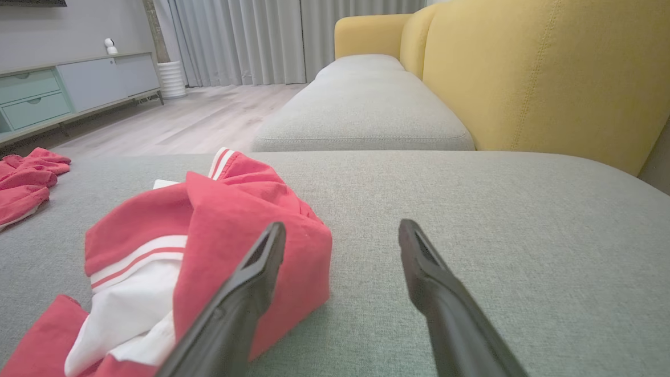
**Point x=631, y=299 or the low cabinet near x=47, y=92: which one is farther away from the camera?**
the low cabinet near x=47, y=92

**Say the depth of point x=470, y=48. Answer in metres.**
around 0.810 metres

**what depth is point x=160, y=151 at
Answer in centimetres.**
around 168.7 centimetres

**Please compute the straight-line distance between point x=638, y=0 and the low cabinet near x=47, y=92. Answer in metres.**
around 2.766 metres

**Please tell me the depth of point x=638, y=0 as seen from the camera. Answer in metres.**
around 0.433 metres

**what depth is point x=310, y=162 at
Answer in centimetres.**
around 42.3 centimetres

